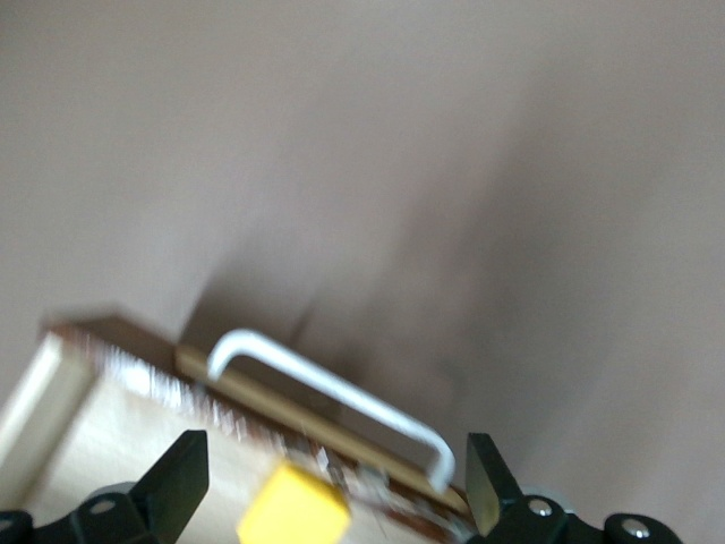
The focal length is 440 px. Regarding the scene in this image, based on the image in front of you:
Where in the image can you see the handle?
(341,397)

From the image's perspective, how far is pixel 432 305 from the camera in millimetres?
424

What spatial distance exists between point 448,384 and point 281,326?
171 millimetres

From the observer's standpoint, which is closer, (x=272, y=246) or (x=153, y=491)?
(x=153, y=491)

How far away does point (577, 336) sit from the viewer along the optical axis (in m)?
0.436

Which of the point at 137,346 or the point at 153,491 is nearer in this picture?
the point at 153,491

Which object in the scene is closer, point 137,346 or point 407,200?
point 137,346

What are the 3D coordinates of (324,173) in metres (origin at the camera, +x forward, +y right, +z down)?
(0.412, -0.039, -0.096)

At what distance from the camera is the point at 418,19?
411 mm

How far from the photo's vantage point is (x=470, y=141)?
0.419m

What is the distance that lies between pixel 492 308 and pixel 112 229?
365 mm

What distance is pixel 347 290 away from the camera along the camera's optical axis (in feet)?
1.372

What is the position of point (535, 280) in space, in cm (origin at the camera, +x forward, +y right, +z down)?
(43.0, 16.6, 0.3)

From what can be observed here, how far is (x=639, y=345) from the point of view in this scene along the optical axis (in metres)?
0.441

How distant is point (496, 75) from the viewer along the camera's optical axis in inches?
16.45

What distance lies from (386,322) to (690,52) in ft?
1.309

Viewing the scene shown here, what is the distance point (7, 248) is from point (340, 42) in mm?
358

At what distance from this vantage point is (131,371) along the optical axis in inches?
8.56
